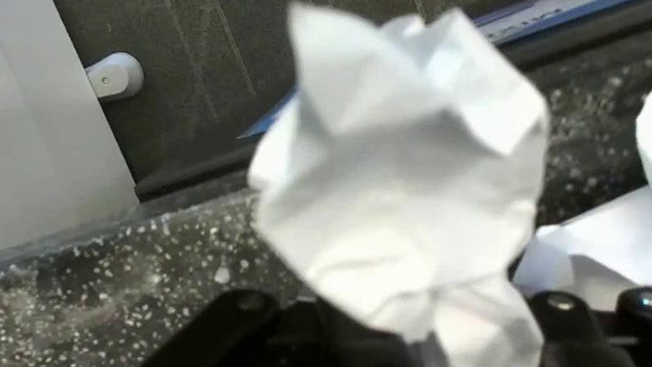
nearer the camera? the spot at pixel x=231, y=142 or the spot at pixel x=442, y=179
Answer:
That's the spot at pixel x=442, y=179.
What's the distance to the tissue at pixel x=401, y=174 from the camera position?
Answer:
Roughly 12.4 cm.
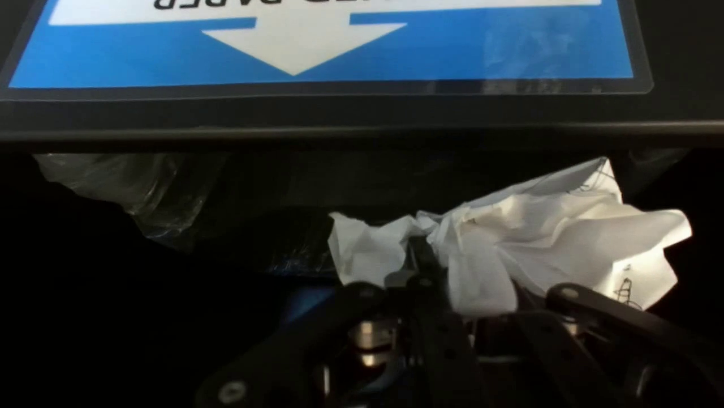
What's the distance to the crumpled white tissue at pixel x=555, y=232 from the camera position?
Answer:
Roughly 14.8 cm.
